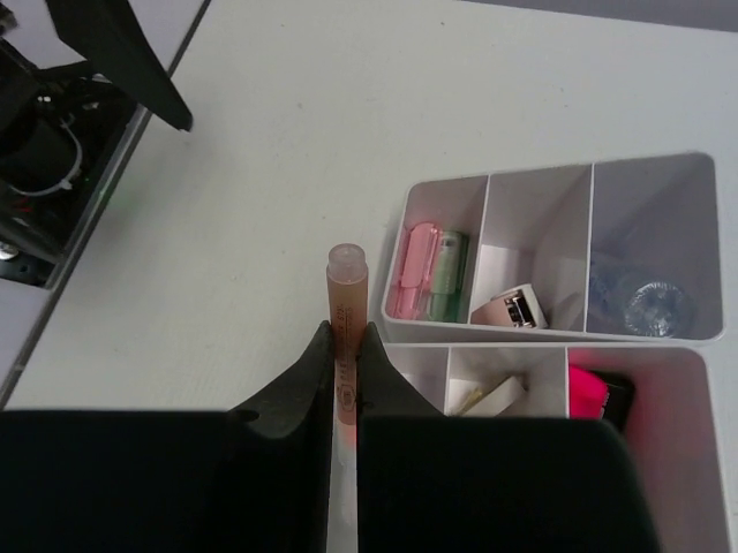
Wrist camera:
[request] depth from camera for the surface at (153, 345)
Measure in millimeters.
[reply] 335 mm.
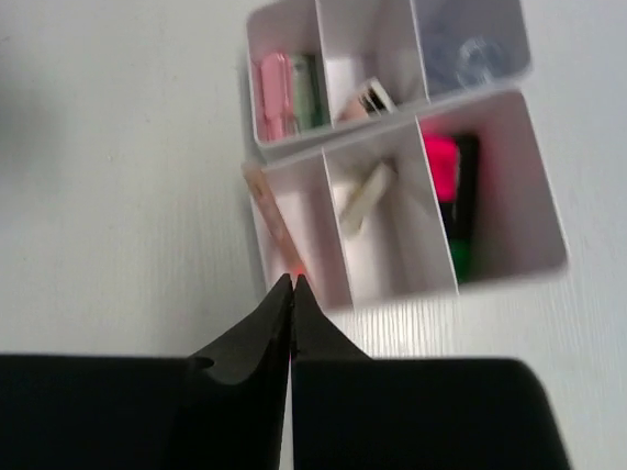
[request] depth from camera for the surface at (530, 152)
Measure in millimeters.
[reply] 209 mm.
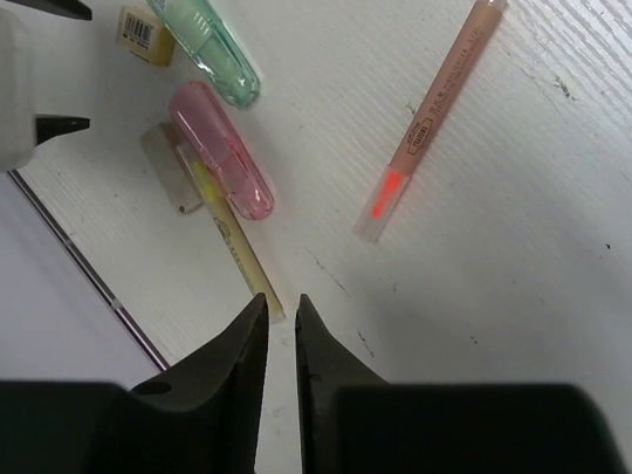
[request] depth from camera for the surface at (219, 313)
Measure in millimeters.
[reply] 298 mm.
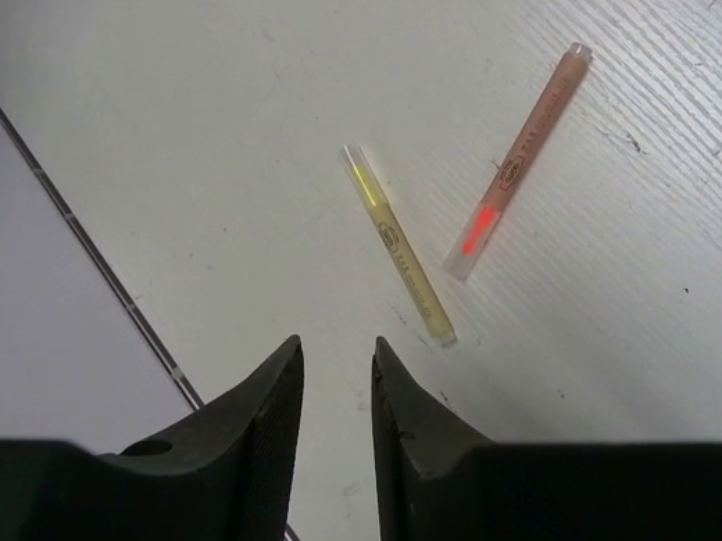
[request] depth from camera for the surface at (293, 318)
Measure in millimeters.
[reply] 332 mm.
